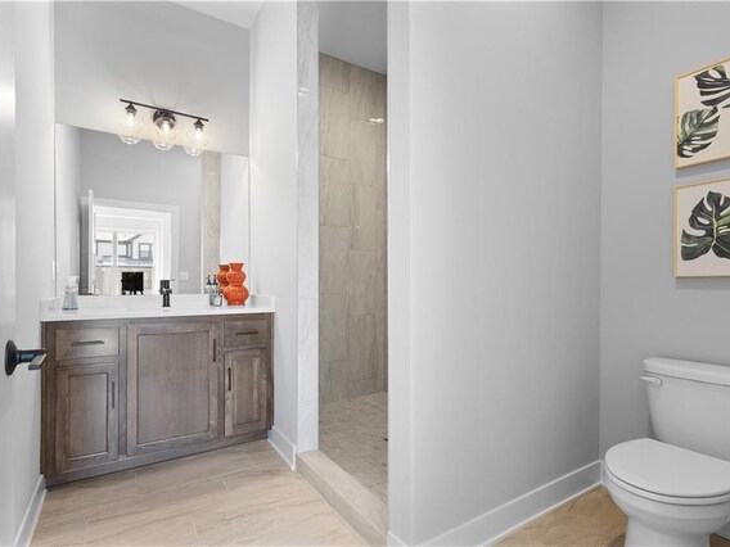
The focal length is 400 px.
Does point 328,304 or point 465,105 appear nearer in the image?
point 465,105

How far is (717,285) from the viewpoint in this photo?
70.2 inches

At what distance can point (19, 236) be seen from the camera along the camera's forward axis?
4.86ft

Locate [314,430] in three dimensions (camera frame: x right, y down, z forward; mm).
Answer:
(-296, 910, 2331)

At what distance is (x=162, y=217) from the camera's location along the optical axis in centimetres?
270

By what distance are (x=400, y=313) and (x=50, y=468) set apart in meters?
1.90

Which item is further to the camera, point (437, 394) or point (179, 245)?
point (179, 245)

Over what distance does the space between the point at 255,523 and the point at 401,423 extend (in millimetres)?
858

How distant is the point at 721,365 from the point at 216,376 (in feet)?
8.14

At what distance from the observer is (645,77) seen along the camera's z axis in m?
2.00

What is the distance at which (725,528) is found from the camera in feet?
5.73

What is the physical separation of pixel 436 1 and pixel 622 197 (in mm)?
1346

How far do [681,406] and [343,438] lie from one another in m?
1.76

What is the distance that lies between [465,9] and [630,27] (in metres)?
1.06

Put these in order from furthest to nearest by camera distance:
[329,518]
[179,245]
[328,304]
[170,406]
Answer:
[328,304]
[179,245]
[170,406]
[329,518]

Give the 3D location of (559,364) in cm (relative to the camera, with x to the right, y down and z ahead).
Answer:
(92, 43, 195)

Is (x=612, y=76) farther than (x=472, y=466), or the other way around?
(x=612, y=76)

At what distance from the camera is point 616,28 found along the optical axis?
2108 mm

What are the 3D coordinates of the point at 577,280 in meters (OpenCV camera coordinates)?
(1.05, 0.04, 2.05)

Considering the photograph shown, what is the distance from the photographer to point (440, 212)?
1515 millimetres

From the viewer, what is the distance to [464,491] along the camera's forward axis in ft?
5.20

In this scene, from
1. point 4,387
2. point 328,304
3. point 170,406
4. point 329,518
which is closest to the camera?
point 4,387

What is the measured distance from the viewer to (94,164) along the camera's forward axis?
8.23 feet
